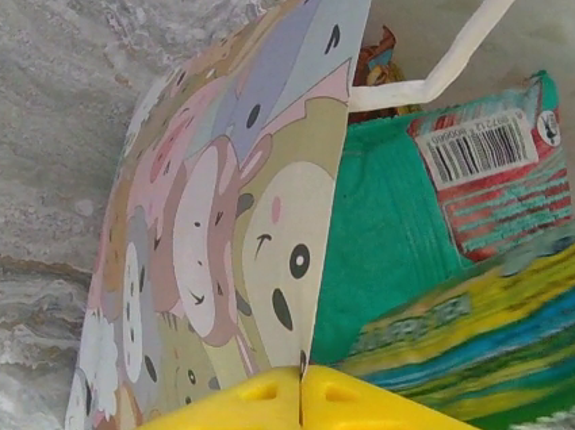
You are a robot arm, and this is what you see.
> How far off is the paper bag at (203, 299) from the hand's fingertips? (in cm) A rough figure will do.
Roughly 6 cm
